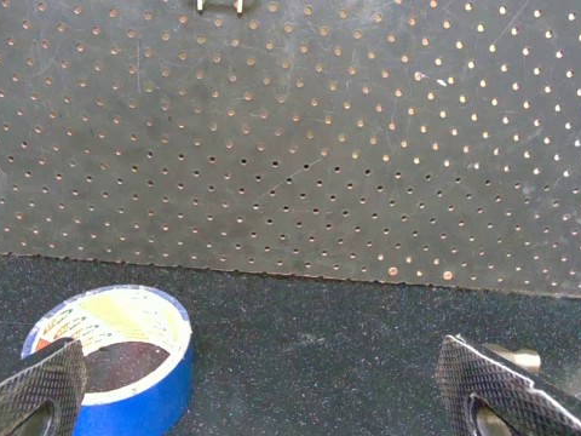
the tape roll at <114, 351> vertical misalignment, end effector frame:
Down by 0.14 m.
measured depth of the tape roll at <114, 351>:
0.28 m.
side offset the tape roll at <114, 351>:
Left by 0.11 m.
